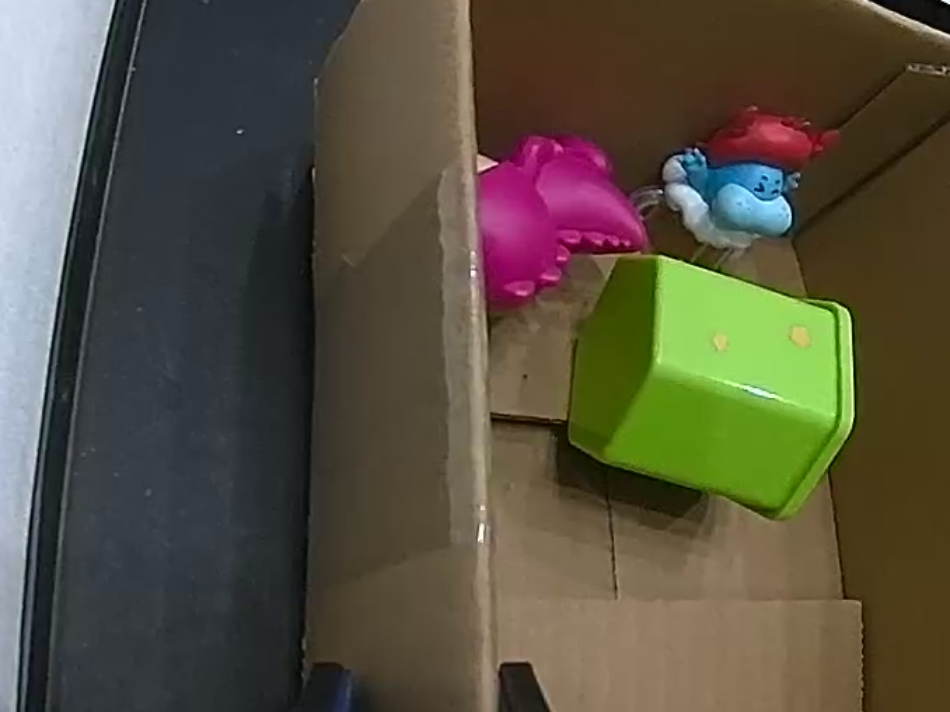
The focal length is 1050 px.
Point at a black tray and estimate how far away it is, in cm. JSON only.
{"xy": [167, 499], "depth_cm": 23.3}
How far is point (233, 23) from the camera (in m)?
0.28
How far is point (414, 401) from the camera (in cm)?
15.7
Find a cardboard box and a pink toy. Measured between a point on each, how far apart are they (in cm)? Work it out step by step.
Cardboard box: pixel (945, 607), depth: about 24.3 cm
Pink toy: pixel (548, 202), depth: about 24.4 cm
Offset across the image: about 14.4 cm
Depth offset = 24.4 - 24.3 = 0.1 cm
Straight-line distance = sqrt(offset across the image^2 + depth offset^2) = sqrt(14.4^2 + 0.1^2) = 14.4 cm
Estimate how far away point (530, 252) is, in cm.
23.6
